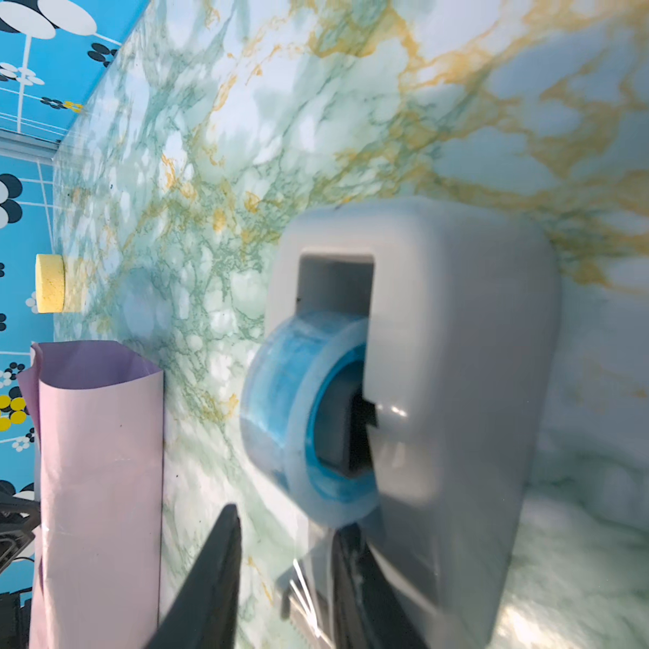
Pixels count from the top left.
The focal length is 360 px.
> Where does the blue roll at (x=290, y=404) sit relative to the end effector, in its frame, along all three axes? (in centimeters)
0.3 right; 4.0 up; 0.4 back
> Work out how far the gripper fingertips are from the grey tape dispenser at (x=465, y=393). (in centimeters) Leave out the unit.
5.7
